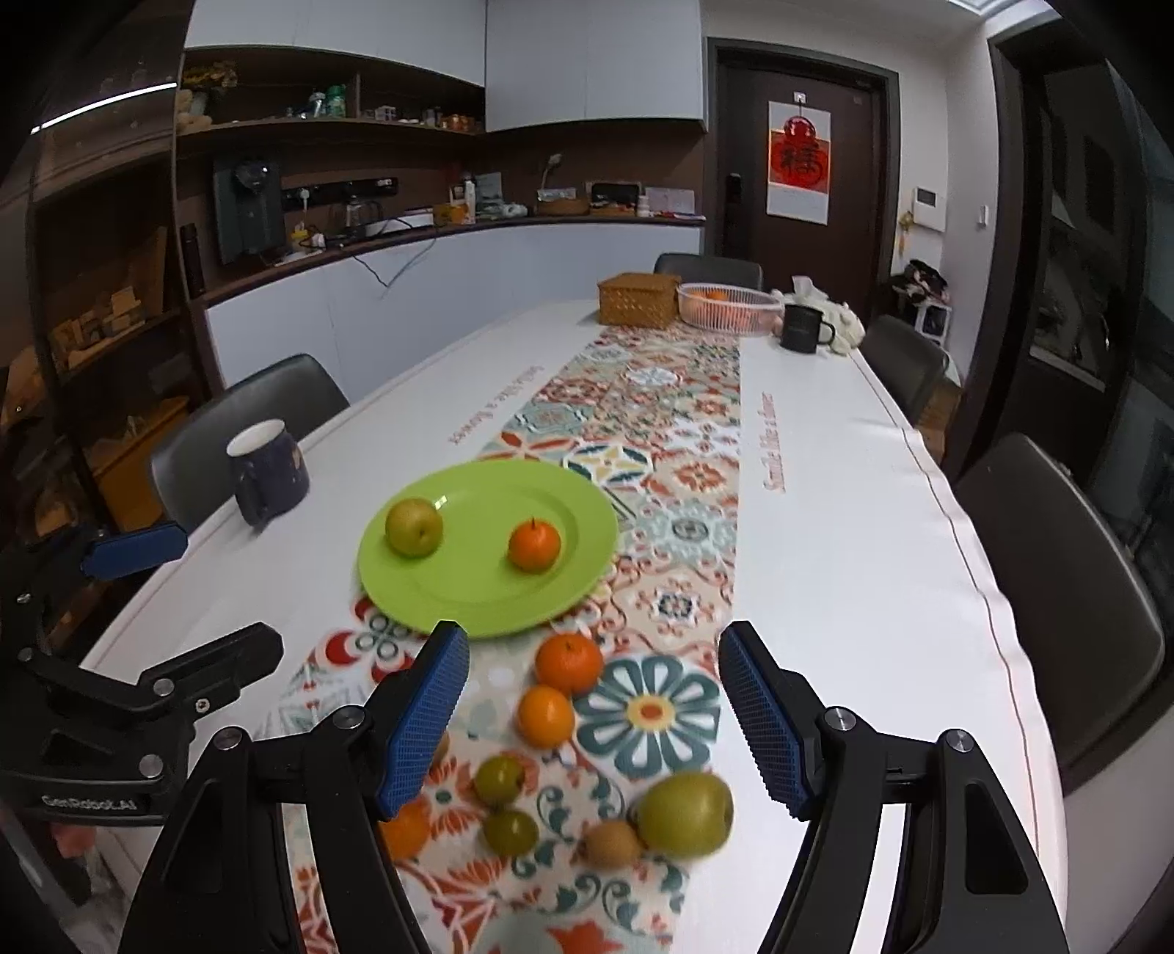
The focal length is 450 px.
### Which sits closer to the camera, the black mug at (803, 329) or the yellow-green pear, in this frame?
the yellow-green pear

### Compute the depth of the orange in camera coordinates.
roughly 13.1 inches

### which is deeper the wicker box or the brown kiwi
the wicker box

### I'd like the distance from the camera to the dark blue mug at (268, 470).
roughly 15.3 inches

### Compare the depth of the pink basket and the large green apple. Which is farther?
the pink basket

### For my lab report, what is the width of the orange?
roughly 1.6 inches

